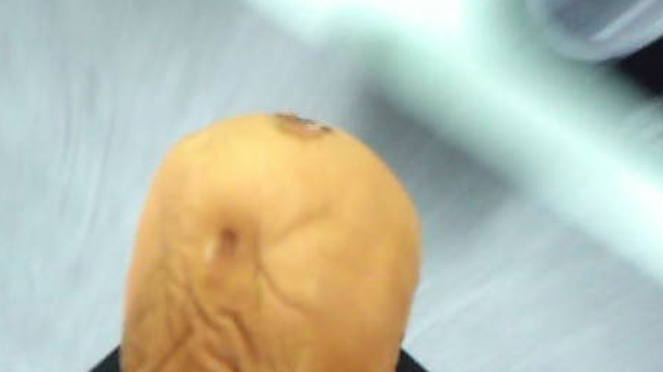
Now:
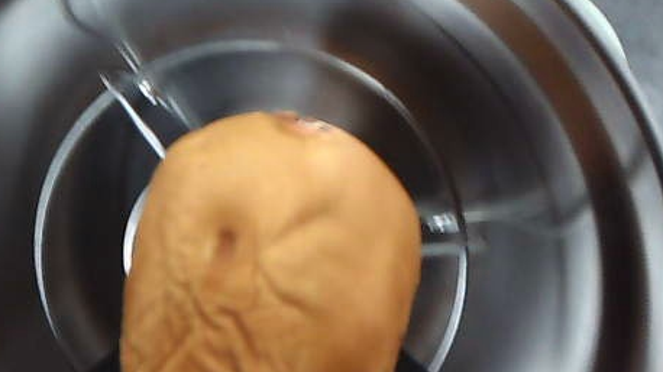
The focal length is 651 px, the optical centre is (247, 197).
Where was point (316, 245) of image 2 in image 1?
moved
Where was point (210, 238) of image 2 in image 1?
moved
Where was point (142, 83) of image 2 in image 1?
out of view
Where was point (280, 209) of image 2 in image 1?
moved
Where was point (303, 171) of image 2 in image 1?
moved
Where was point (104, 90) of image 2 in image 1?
out of view
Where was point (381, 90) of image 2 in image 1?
out of view
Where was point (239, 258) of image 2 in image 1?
moved
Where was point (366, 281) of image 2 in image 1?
moved
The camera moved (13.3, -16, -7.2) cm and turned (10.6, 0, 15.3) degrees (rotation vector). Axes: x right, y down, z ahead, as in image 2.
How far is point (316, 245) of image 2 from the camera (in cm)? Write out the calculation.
Same point in image 1: it moved, so can't triangulate
Estimated depth ~ 9.1 cm
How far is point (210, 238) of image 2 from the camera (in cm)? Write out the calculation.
Same point in image 1: it moved, so can't triangulate
Estimated depth ~ 9.2 cm
